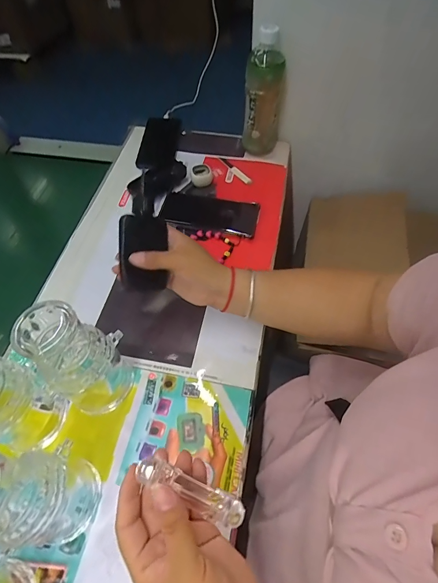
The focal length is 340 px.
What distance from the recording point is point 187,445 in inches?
15.62

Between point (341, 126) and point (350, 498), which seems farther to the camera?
point (341, 126)

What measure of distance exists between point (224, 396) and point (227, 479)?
0.091 metres

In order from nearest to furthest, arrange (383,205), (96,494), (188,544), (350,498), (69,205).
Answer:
(188,544) < (350,498) < (96,494) < (383,205) < (69,205)

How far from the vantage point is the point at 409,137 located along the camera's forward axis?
1.780ft

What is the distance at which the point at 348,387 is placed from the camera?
510mm

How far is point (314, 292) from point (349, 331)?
6.6 centimetres

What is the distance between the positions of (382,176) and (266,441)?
1.779ft

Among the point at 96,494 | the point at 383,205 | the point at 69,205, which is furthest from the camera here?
the point at 69,205

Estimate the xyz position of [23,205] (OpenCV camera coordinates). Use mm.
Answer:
(-489, -215, 860)

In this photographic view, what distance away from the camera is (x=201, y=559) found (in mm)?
231

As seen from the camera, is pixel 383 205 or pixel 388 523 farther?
pixel 383 205

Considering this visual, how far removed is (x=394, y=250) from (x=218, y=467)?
0.557 meters

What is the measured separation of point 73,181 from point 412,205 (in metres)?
0.782

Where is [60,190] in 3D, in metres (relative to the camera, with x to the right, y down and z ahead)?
(-0.395, -0.253, 0.857)

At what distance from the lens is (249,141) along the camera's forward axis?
2.161ft

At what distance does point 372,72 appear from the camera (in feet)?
1.298

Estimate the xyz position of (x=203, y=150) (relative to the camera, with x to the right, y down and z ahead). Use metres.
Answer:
(-0.033, -0.291, 0.710)

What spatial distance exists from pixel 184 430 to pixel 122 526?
6.28 inches

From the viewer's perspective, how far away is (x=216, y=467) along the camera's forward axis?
384 mm

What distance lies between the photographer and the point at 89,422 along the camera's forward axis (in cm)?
41.2

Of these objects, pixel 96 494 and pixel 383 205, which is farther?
pixel 383 205

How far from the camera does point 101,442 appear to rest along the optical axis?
40.5cm
